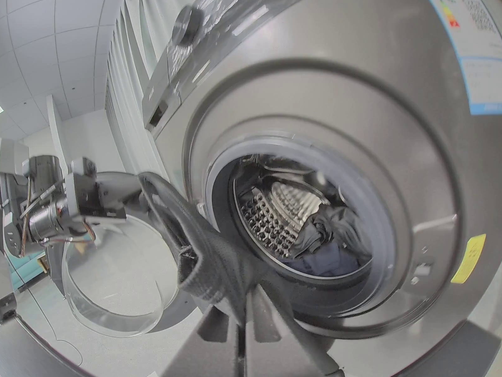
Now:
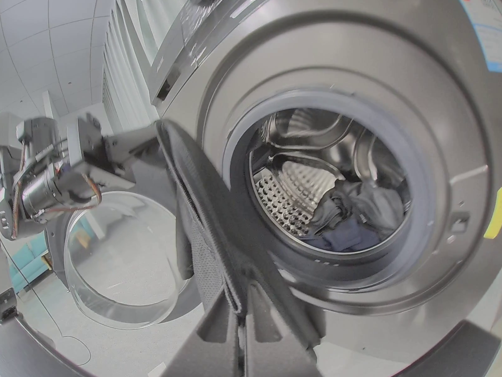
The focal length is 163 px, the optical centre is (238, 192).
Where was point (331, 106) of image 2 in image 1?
[293, 155]
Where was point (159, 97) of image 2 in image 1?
[152, 123]
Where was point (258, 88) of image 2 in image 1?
[233, 130]
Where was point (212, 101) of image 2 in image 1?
[196, 136]
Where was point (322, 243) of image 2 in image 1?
[302, 266]
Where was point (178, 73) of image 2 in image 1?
[166, 105]
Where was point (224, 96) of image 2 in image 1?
[205, 132]
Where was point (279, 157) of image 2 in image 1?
[269, 178]
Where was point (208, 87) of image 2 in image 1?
[191, 124]
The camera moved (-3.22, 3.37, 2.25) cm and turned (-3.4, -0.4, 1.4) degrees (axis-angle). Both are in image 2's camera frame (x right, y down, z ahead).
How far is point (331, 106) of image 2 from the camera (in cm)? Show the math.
Match in image 1: (293, 155)
Lens distortion: too large to triangulate
Estimated depth ~ 12.9 cm
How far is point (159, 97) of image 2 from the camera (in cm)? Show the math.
Match in image 1: (152, 123)
Lens distortion: too large to triangulate
Estimated depth ~ 31.4 cm
